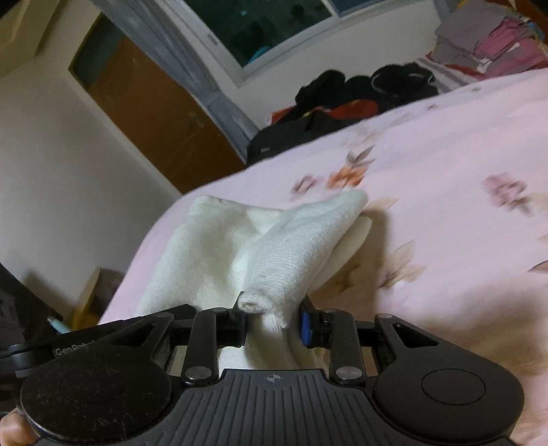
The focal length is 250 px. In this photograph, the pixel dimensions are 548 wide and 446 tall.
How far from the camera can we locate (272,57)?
1495 mm

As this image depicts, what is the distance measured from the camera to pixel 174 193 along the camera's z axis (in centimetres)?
249.3

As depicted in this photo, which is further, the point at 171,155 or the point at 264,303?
the point at 171,155

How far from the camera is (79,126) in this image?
168.8cm

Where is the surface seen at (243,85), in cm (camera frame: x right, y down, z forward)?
(-22.8, -111.1, 164.6)

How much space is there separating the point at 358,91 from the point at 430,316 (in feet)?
3.775

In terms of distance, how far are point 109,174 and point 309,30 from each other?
6.667 feet

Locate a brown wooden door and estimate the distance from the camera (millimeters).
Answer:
(150, 113), 1852 millimeters

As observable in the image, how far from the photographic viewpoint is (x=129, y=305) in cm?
45.9

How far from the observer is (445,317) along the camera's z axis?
0.156 metres

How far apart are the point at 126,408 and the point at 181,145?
7.672 ft

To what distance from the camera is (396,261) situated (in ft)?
0.710

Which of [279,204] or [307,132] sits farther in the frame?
[307,132]

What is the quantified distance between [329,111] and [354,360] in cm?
116.0

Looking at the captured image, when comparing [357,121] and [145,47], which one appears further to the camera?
[145,47]

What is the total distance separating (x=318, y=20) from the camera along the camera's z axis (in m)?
1.249

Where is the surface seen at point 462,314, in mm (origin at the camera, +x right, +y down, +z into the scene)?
(142, 59, 147)

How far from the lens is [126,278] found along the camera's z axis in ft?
1.856
